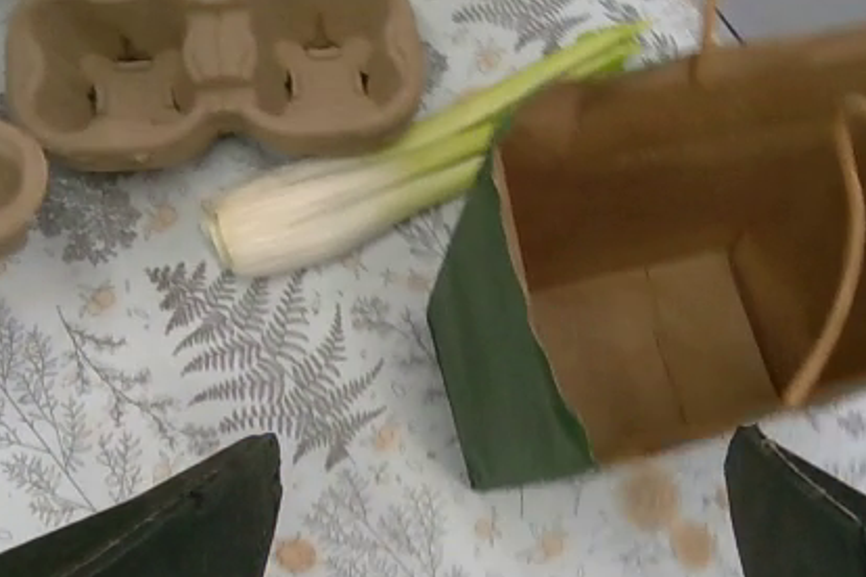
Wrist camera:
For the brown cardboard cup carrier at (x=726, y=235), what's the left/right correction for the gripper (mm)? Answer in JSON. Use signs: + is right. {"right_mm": 129}
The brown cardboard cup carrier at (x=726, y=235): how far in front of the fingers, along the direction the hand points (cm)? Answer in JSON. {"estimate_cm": 29}
